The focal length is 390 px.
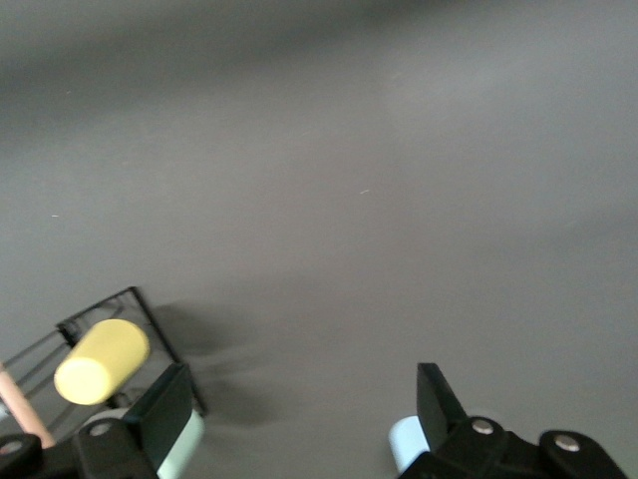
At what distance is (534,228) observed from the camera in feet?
1.706

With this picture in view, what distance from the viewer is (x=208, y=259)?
54.3cm

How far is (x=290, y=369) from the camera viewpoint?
0.577m

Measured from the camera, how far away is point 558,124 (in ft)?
1.607

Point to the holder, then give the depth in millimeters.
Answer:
(129, 305), 562 millimeters

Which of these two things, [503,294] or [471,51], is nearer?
[471,51]

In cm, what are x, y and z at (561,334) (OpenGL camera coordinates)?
(34.7, -13.6, -55.3)

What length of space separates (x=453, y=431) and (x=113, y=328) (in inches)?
18.35

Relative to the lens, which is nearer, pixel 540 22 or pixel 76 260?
pixel 540 22

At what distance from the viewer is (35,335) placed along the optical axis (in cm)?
57.7

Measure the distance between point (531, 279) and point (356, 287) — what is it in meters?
0.246

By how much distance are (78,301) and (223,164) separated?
11.91 inches

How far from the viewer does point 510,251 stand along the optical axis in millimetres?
528

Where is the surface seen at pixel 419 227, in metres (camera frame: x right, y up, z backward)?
(0.132, 0.019, -0.524)

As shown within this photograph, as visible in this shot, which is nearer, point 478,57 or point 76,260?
point 478,57

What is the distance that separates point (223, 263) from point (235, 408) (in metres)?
0.233

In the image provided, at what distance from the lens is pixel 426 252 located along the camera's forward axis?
53.2cm

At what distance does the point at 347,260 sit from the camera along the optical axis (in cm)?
53.8
